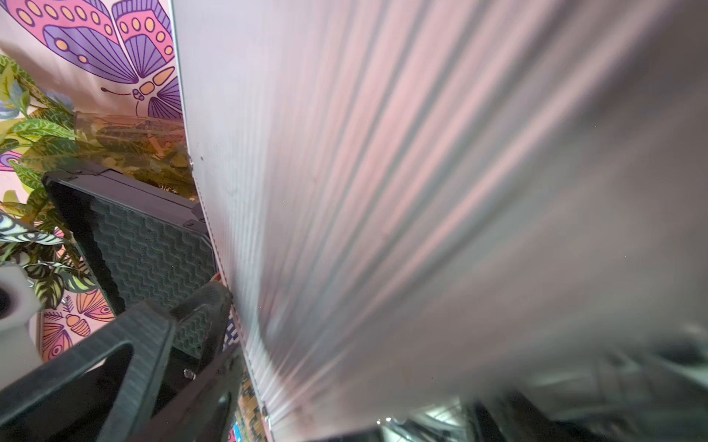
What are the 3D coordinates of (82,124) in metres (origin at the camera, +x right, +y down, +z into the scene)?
(-0.344, -0.112, 0.321)

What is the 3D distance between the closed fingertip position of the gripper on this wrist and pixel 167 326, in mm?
73

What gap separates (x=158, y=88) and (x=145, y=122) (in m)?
0.10

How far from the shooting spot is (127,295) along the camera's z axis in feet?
1.30

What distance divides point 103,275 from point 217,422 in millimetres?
418

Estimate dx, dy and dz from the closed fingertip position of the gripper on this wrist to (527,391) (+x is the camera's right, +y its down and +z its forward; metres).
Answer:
(0.058, 0.002, -0.015)

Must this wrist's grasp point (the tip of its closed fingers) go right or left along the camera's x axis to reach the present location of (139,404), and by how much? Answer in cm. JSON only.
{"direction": "left", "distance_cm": 7.6}

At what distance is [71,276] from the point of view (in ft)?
1.18

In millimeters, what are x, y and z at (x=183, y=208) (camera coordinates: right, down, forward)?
(-175, -9, 265)

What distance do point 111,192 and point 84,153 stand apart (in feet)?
0.37

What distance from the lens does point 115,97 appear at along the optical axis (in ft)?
1.35

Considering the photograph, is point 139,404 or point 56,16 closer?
point 139,404

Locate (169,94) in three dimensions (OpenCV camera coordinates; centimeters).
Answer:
(-31.9, -20.5, 44.3)

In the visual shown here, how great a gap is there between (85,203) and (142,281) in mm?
129

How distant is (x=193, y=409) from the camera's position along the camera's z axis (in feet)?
0.22

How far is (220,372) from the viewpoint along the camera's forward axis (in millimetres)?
80

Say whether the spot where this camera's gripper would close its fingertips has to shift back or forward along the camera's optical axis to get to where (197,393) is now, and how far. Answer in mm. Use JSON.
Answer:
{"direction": "back", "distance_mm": 25}

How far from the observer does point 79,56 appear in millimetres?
356

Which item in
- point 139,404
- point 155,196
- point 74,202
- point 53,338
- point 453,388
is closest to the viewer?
point 453,388

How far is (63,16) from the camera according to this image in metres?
0.32

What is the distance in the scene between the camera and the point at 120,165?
33.6 centimetres

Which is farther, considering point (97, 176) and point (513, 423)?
point (97, 176)

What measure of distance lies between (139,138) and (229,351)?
0.40m

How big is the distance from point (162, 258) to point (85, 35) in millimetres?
308

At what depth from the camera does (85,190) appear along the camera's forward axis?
256 millimetres

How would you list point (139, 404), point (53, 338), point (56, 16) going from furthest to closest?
1. point (53, 338)
2. point (56, 16)
3. point (139, 404)
